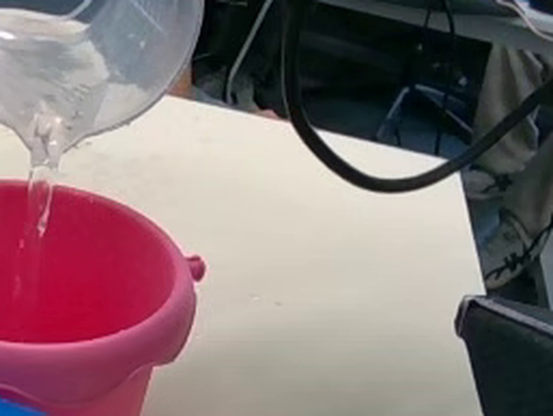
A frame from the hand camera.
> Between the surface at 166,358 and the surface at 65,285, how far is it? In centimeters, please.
approx. 8.0 centimeters
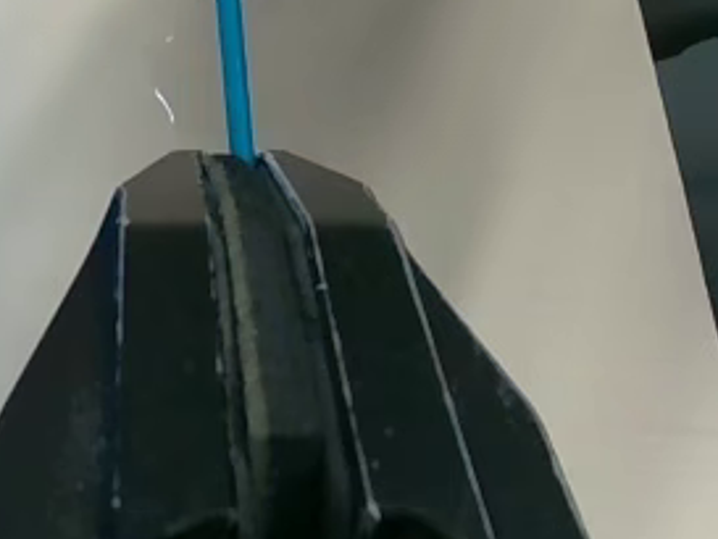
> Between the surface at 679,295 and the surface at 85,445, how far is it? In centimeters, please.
approx. 20.3 centimeters
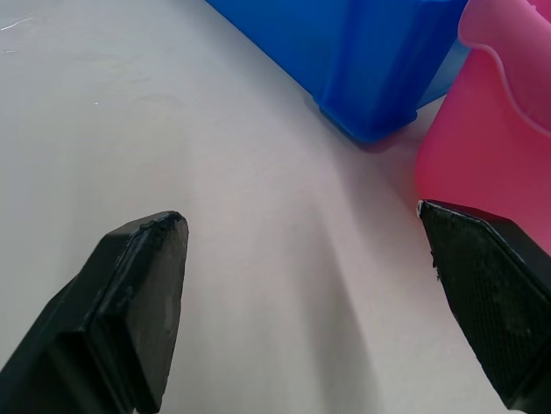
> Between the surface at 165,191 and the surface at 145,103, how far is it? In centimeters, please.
approx. 7.1 centimeters
